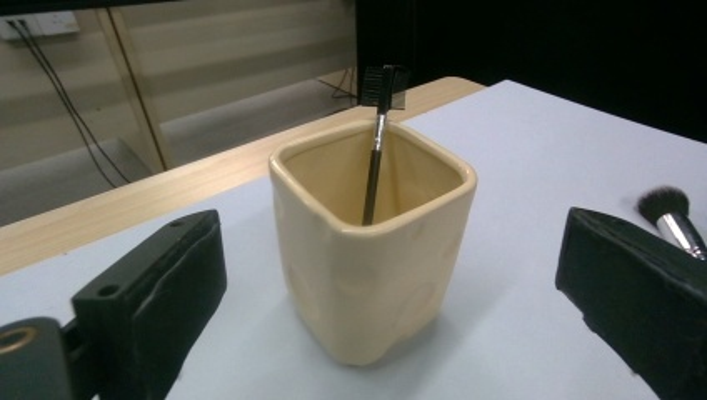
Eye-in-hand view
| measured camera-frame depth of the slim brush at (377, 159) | 20.6 centimeters |
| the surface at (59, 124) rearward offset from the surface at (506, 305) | 83.5 centimeters |
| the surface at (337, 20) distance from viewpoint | 164.8 centimeters |
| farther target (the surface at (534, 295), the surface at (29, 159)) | the surface at (29, 159) |
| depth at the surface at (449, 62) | 129.0 centimeters |
